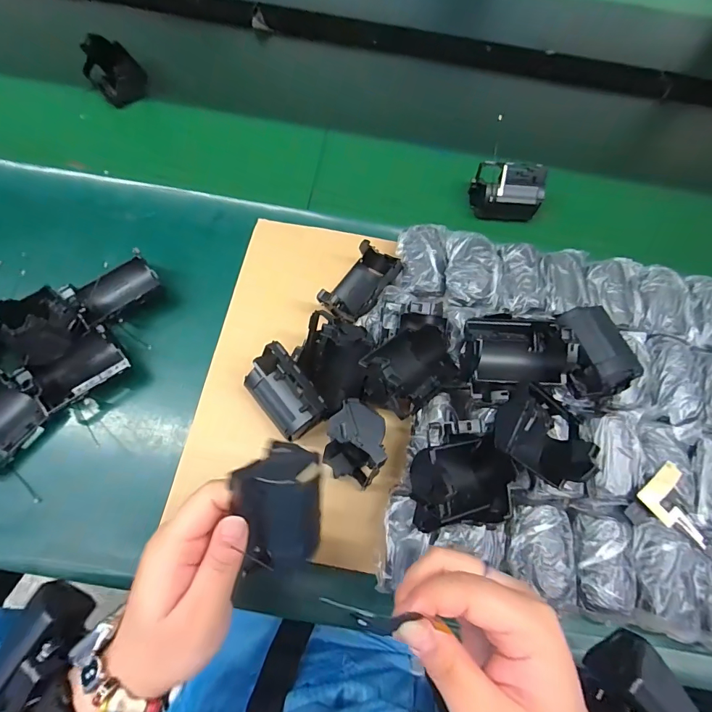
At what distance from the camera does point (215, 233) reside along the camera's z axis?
0.409 m

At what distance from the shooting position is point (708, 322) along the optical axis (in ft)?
1.154

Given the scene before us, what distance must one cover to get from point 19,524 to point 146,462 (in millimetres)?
99

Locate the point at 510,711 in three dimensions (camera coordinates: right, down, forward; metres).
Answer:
(0.066, 0.150, 0.171)

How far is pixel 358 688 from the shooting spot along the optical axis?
33.2cm

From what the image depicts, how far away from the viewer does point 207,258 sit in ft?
1.306

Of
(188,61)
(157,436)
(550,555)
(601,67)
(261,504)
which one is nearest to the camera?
(261,504)

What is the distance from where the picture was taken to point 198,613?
0.208 metres

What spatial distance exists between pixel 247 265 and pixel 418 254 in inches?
6.59

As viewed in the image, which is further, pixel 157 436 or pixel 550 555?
pixel 157 436

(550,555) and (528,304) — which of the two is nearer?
(550,555)

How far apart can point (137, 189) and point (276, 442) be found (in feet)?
1.064

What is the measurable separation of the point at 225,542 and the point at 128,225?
1.127 feet

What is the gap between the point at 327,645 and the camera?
0.399 metres

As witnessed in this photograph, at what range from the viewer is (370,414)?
290 millimetres

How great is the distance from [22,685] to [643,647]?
0.330 meters

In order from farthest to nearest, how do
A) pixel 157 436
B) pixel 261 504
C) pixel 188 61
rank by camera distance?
pixel 188 61 > pixel 157 436 > pixel 261 504

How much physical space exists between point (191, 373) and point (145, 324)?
0.069 meters

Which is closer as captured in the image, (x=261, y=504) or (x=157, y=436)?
(x=261, y=504)

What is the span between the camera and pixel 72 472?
1.084 ft

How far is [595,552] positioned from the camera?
0.286 meters

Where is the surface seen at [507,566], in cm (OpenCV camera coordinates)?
(10.8, 15.0, 28.8)

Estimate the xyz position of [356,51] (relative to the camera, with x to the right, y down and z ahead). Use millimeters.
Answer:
(1, -449, 596)
